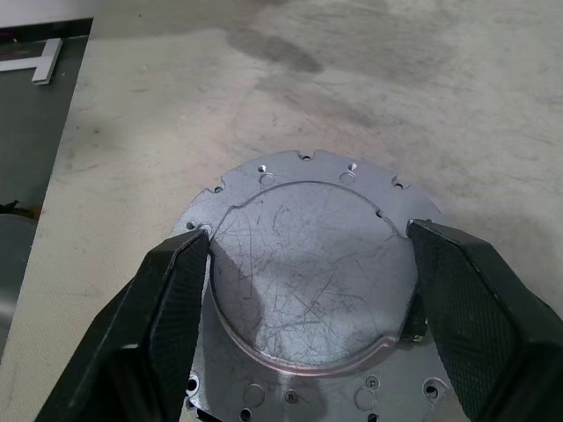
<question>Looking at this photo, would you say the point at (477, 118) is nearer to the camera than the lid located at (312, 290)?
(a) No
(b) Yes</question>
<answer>(a) No</answer>
